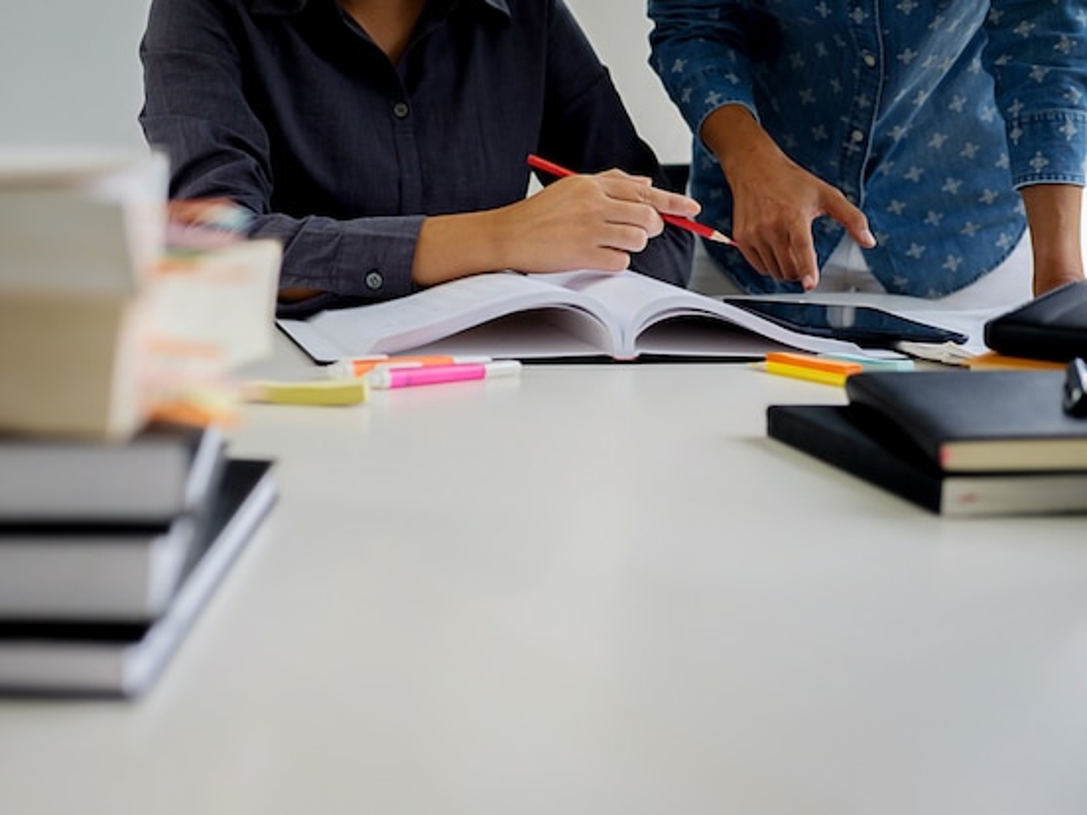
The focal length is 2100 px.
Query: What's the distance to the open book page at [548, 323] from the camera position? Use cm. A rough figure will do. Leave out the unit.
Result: 154
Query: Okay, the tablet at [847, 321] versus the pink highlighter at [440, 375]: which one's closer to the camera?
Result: pink highlighter
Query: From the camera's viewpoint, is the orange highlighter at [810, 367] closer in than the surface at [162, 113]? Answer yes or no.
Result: Yes
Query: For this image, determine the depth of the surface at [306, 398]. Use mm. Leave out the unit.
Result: 1254
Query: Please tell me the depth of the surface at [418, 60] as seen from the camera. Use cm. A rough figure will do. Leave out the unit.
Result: 193
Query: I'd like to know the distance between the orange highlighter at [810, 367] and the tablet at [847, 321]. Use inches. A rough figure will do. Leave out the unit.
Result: 7
